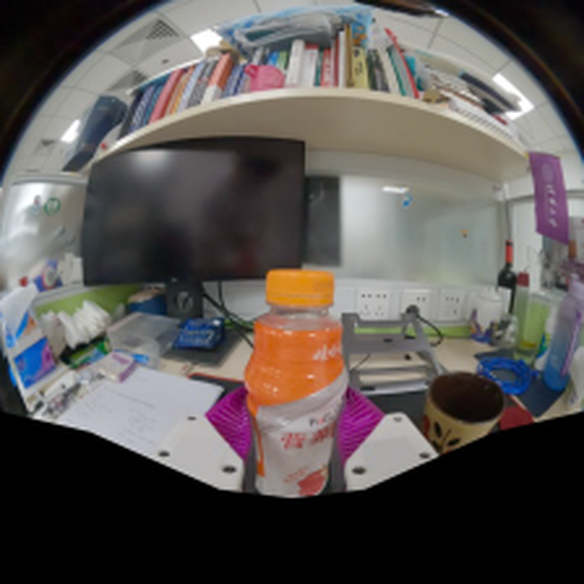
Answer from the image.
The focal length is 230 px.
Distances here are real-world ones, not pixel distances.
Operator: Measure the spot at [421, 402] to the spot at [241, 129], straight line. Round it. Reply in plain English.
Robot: Somewhere around 59 cm.
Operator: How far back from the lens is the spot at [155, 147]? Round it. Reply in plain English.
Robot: 36 cm.
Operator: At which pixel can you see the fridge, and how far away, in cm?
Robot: There isn't a fridge in this view.
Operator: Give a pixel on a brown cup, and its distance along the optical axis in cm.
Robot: [467, 408], 16 cm
